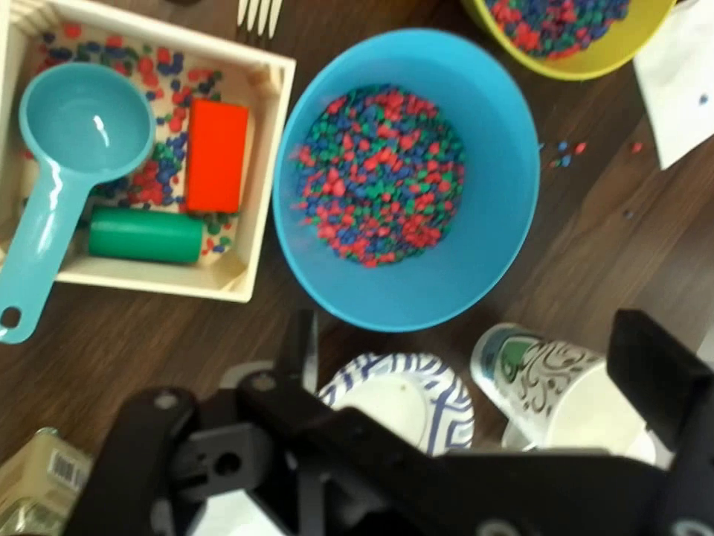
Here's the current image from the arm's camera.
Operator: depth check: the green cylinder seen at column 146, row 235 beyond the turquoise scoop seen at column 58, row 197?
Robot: yes
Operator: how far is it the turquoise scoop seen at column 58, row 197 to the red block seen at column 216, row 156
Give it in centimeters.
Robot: approx. 8.4 centimeters
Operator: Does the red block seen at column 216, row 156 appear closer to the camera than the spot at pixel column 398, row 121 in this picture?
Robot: yes
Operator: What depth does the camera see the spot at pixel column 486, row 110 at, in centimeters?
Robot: approx. 35.3 centimeters
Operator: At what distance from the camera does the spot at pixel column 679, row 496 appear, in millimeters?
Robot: approx. 74 millimeters
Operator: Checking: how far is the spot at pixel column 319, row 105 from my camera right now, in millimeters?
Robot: approx. 329 millimeters
